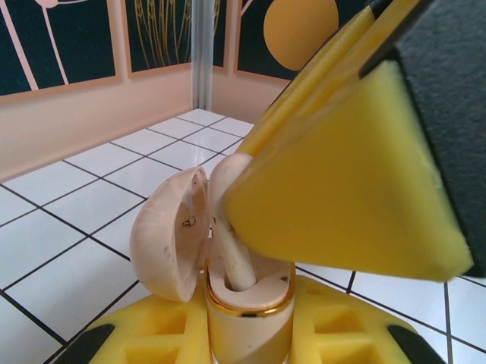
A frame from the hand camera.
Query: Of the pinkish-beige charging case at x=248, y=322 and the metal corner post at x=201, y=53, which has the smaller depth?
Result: The pinkish-beige charging case.
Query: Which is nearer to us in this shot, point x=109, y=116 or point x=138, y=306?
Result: Point x=138, y=306.
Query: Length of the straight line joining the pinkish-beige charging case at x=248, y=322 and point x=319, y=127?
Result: 1.7 inches.
